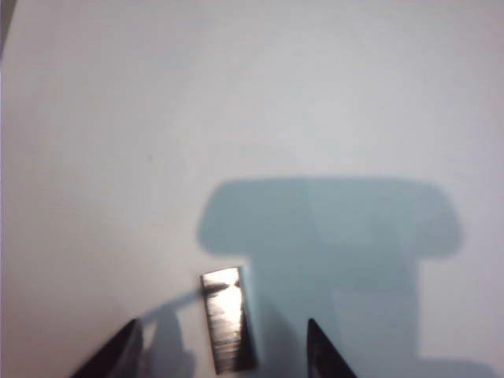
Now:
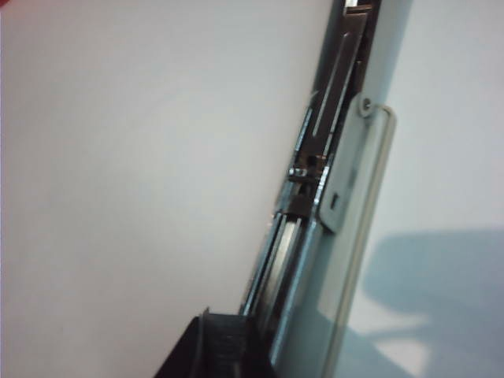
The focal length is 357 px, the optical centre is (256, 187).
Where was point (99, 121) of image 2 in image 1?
out of view
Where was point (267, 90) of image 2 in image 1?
out of view
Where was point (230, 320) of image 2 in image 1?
on the gripper
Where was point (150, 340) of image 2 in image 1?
out of view
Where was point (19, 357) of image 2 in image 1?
out of view
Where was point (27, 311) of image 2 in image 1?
out of view
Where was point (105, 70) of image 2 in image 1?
out of view
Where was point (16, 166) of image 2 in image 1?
out of view
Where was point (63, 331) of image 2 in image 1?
out of view
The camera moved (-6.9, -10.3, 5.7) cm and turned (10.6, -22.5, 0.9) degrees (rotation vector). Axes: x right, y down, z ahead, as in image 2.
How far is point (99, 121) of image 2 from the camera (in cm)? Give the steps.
Match in image 1: out of view, so can't triangulate
Depth: about 24.8 cm
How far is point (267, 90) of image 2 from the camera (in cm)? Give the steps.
Match in image 1: out of view, so can't triangulate
Depth: about 18.8 cm
